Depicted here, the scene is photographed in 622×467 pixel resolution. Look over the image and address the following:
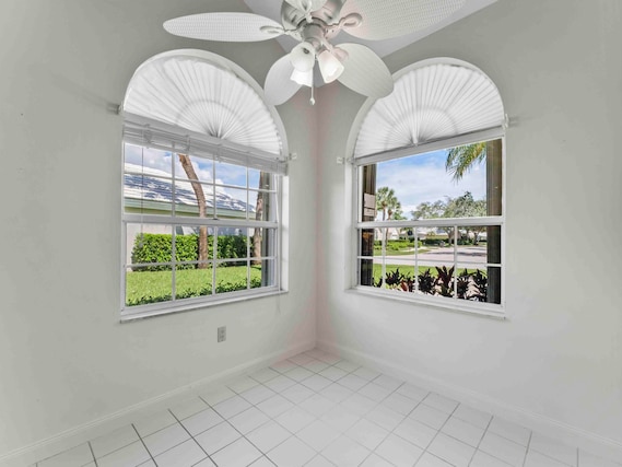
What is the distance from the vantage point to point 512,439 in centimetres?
174

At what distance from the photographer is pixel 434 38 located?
2.28 metres

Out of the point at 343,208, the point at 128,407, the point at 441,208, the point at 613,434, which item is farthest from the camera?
the point at 343,208

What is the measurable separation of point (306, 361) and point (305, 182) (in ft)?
5.97

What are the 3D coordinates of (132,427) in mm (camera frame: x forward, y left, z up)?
(1921, 1148, -1252)

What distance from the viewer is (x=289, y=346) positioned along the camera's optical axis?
2.94 meters

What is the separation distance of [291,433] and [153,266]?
151cm

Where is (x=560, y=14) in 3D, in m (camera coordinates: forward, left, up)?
(1.71, -1.54, 1.35)

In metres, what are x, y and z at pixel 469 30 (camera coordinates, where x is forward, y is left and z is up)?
(2.09, -1.18, 1.51)

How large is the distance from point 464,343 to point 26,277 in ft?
9.14

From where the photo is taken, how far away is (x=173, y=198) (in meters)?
2.29

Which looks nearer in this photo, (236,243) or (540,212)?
(540,212)

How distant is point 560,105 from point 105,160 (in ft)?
9.37

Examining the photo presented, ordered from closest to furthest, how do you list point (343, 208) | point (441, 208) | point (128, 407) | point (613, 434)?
point (613, 434) < point (128, 407) < point (441, 208) < point (343, 208)

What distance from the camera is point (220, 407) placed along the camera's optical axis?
7.01 feet

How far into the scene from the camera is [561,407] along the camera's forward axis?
1.70 m

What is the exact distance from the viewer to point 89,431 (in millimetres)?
1793

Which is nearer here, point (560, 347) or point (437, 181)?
point (560, 347)

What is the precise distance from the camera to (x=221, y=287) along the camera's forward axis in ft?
8.49

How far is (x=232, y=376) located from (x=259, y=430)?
0.70 metres

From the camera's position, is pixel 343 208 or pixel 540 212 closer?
pixel 540 212

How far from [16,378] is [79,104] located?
1.56 m

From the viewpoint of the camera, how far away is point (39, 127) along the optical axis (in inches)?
65.2
